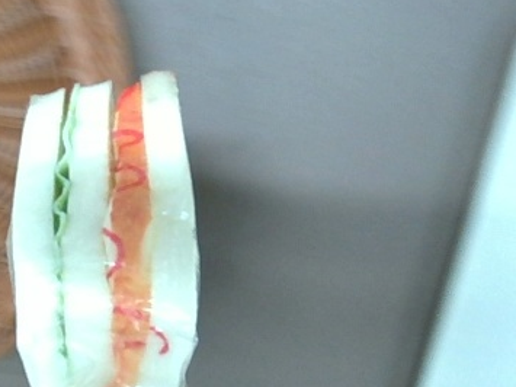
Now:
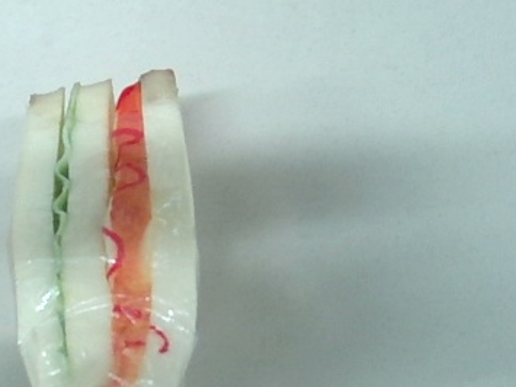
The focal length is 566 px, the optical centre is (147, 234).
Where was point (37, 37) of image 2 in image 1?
out of view
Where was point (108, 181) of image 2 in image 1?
moved
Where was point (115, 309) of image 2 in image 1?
moved
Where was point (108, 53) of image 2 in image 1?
out of view
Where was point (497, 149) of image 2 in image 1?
out of view
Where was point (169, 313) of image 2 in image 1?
moved
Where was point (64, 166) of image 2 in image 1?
moved
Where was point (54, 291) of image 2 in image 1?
moved
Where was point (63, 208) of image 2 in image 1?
moved
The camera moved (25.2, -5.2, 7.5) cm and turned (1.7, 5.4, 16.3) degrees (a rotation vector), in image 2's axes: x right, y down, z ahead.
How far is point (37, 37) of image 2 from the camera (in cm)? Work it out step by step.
Same point in image 1: out of view, so can't triangulate
Depth ≈ 21.9 cm
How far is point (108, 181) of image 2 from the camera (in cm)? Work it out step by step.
Same point in image 1: it moved, so can't triangulate
Depth ≈ 13.5 cm
